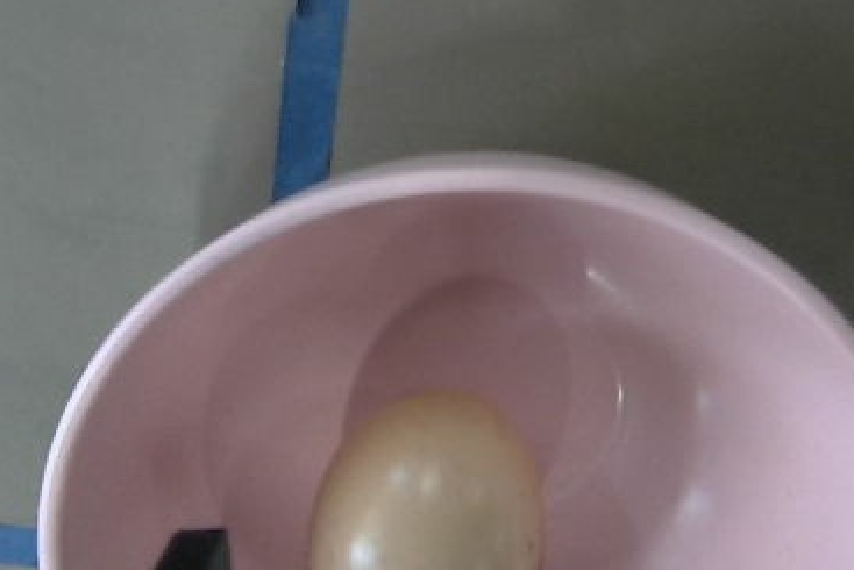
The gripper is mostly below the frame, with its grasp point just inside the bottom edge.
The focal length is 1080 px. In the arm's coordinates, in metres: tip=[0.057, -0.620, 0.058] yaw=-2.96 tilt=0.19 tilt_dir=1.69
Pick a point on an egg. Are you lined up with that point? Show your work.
Egg: pixel (427, 540)
Going straight down, the gripper lands at: (533, 379)
Error right in the image: about -0.021 m
Error up in the image: about -0.020 m
Image right, in the arm's axes = (cos(yaw), sin(yaw)) = (cos(-2.96), sin(-2.96)) = (-0.984, -0.181)
Image up, in the arm's axes = (-sin(yaw), cos(yaw)) = (0.181, -0.984)
Move = error right * image right + error up * image up = -0.021 * (-0.984, -0.181) + (-0.020) * (0.181, -0.984) = (0.017, 0.023) m
New position = tip + move = (0.057, -0.620) + (0.017, 0.023) = (0.074, -0.597) m
Distance to move = sqrt(0.017^2 + 0.023^2) = 0.029 m
Lined up (within 0.02 m)? 0.029 >= 0.02, so no
